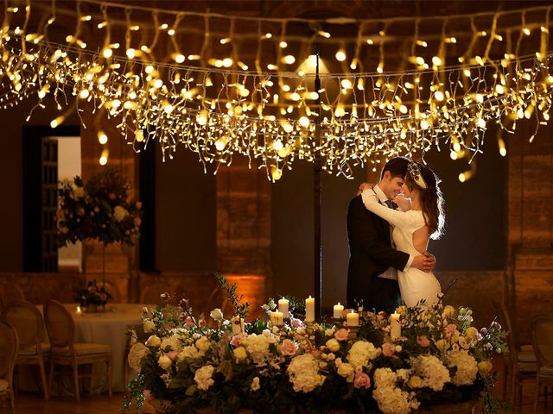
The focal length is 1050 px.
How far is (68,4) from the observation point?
12.8 metres

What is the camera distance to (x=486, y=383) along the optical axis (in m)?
5.05

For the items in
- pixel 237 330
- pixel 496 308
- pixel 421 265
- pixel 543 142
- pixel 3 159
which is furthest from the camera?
pixel 3 159

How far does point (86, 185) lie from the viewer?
966cm

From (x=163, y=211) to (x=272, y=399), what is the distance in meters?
9.55

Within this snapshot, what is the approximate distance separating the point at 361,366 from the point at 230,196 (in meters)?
7.97

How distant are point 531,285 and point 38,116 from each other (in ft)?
22.9

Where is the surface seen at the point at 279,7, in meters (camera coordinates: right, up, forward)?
(0.04, 2.43, 12.72)

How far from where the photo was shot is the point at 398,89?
12516 mm

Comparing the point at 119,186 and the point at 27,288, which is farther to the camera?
the point at 27,288

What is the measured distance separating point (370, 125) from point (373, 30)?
4.05 ft

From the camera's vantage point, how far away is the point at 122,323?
30.7 ft

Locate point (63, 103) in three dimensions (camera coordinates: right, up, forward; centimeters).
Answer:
(-291, 141, 1432)

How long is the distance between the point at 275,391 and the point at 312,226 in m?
9.36

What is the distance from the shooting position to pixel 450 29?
12484mm

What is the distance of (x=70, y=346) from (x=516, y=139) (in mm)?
5931

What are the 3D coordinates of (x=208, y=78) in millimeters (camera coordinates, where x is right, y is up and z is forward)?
(-499, 944, 7703)

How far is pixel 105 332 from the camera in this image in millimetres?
9359

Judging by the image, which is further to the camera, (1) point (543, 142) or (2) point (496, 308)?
(1) point (543, 142)

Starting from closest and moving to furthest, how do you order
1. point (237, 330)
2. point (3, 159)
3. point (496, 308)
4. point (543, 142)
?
point (237, 330) → point (496, 308) → point (543, 142) → point (3, 159)

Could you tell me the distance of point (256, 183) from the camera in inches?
493

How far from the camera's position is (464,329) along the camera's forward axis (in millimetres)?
5246

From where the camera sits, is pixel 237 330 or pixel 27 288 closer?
pixel 237 330
